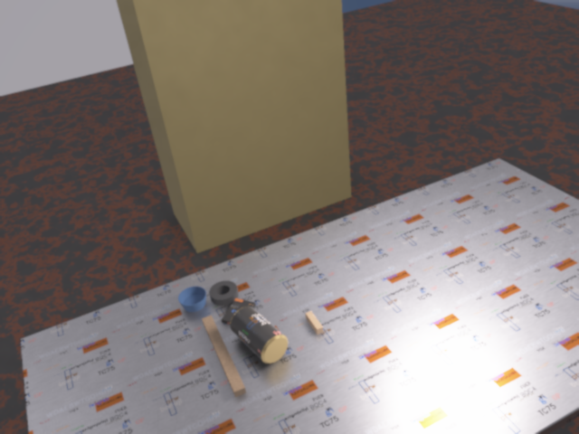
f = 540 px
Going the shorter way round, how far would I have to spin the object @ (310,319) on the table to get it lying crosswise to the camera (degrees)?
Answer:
65
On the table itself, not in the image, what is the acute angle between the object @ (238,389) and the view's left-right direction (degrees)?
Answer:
66
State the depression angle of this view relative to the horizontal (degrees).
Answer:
34
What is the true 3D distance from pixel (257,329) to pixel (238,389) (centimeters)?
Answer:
12
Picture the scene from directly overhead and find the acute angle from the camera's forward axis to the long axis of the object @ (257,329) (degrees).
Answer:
34
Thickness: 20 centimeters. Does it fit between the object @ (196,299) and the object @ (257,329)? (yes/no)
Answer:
No.
